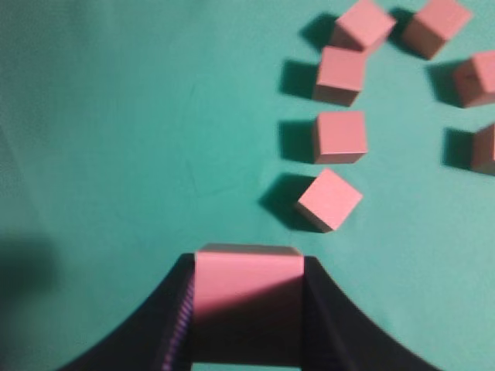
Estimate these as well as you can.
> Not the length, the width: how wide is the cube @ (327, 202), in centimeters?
2.9 centimeters
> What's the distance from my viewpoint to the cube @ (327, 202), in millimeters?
243 millimeters
